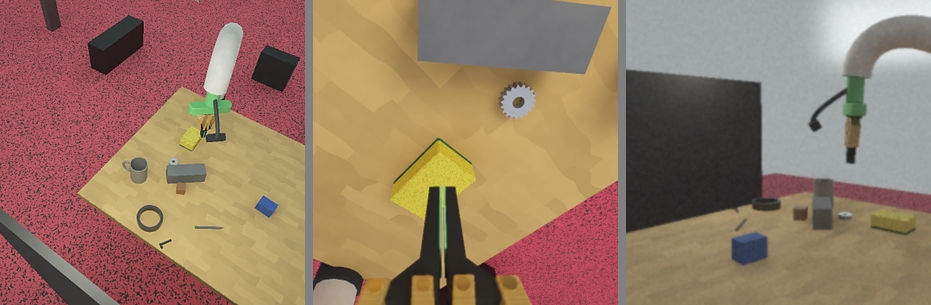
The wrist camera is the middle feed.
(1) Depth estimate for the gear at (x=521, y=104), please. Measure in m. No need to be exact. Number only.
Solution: 0.28
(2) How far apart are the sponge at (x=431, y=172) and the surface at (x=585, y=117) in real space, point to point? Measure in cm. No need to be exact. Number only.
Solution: 21
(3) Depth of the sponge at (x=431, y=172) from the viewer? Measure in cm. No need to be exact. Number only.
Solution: 28
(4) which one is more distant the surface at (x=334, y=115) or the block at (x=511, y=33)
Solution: surface at (x=334, y=115)
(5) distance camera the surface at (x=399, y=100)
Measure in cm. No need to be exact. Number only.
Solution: 26
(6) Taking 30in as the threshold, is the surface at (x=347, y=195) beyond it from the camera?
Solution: nope
